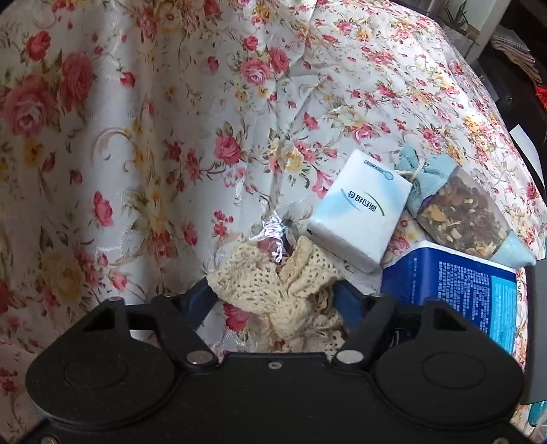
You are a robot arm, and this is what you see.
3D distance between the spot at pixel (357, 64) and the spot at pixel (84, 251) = 0.326 metres
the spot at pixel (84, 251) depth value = 0.101 metres
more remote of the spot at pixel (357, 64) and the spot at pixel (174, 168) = the spot at pixel (357, 64)
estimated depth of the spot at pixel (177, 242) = 0.147 metres
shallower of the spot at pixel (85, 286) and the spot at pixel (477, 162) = the spot at pixel (85, 286)
